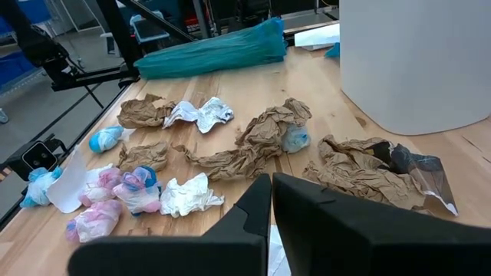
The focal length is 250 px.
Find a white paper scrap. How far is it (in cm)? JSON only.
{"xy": [188, 198], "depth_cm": 28.4}
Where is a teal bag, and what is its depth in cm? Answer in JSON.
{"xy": [249, 47], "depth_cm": 59.5}
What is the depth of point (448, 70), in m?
0.272
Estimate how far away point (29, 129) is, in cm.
273.5
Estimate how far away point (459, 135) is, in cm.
31.0
